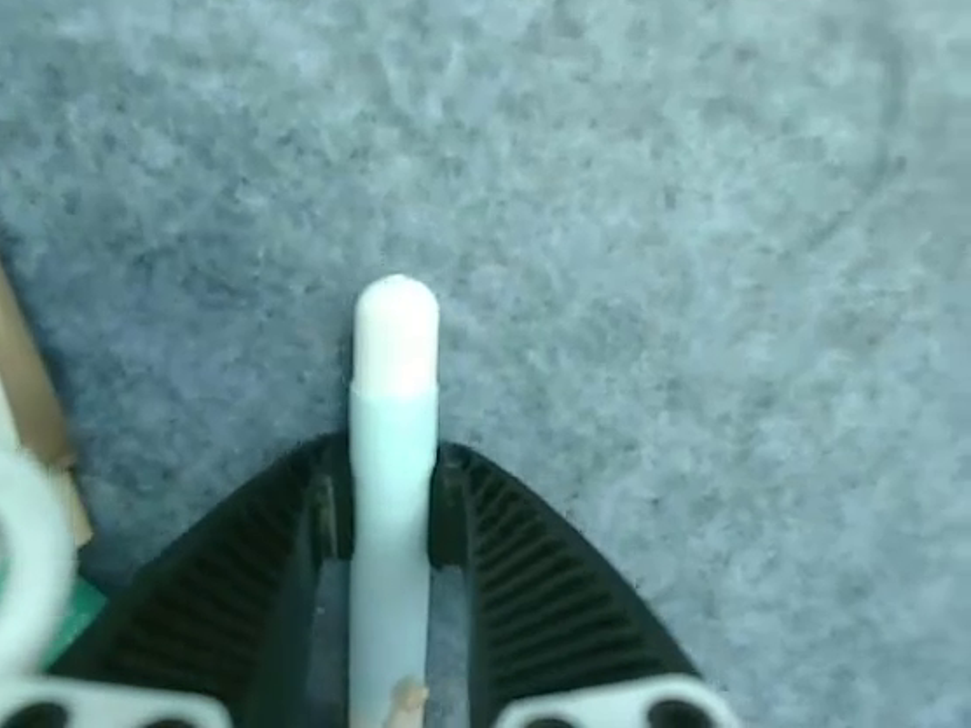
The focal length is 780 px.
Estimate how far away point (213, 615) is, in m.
0.09
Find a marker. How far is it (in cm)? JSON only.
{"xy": [395, 388], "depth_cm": 10.6}
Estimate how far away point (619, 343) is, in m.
0.12
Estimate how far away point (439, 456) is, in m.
0.12
